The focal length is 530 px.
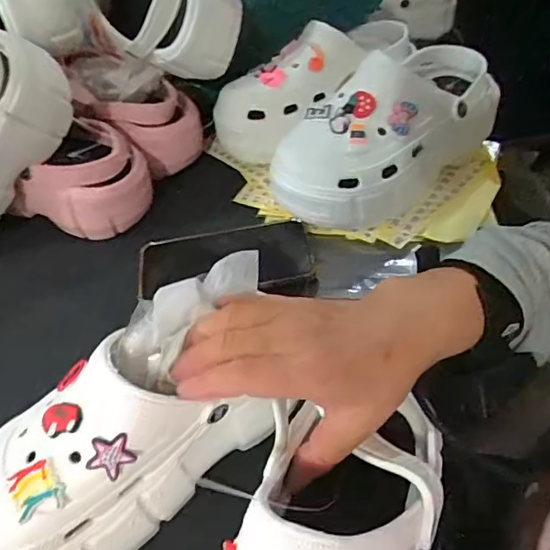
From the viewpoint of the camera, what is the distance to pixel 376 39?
607 millimetres

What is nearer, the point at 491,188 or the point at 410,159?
the point at 410,159

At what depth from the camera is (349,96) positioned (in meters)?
0.48

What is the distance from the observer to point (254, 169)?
1.890ft

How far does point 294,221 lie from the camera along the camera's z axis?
1.713 ft

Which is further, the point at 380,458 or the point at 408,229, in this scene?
the point at 408,229

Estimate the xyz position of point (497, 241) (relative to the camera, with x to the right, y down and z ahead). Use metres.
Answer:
(0.153, -0.023, 0.364)

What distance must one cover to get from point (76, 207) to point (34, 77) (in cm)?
11.9

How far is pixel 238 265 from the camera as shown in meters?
0.36

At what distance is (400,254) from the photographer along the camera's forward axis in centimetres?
49.3

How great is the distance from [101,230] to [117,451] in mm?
290

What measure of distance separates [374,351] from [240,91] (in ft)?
1.15

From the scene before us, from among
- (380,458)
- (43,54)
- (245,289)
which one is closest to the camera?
(380,458)

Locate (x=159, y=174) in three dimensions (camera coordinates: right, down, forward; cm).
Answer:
(-12.5, -10.9, 57.6)

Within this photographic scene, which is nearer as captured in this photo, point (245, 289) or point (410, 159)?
point (245, 289)

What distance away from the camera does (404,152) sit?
1.562ft

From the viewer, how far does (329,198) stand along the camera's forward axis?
0.47 meters

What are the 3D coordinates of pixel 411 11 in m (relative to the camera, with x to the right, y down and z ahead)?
(0.227, -0.437, 0.880)

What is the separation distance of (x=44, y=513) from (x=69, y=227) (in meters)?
0.32

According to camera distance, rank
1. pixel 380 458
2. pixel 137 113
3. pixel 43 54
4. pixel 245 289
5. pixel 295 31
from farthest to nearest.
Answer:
pixel 295 31
pixel 137 113
pixel 43 54
pixel 245 289
pixel 380 458

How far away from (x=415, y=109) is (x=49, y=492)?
0.41m

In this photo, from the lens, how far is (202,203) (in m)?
0.56

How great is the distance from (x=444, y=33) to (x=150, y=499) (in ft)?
3.07
